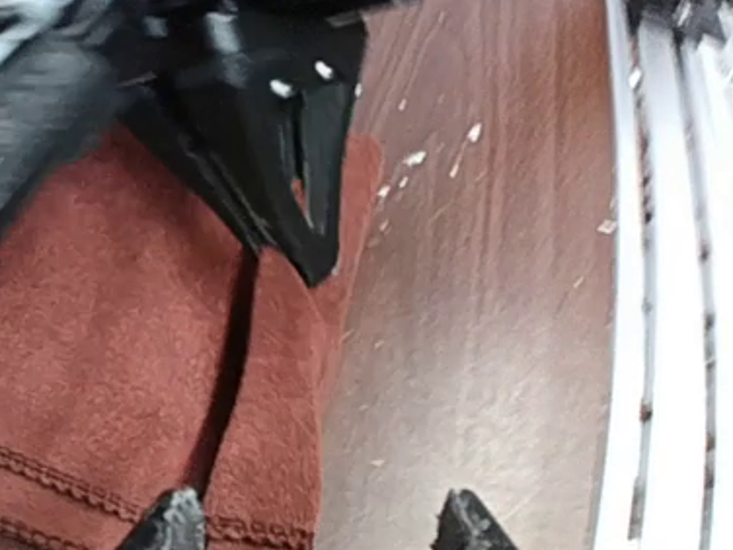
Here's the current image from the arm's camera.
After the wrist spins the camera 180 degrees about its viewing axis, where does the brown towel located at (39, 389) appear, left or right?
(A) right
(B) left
(A) right
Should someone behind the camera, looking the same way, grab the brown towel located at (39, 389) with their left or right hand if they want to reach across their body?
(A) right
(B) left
(A) right
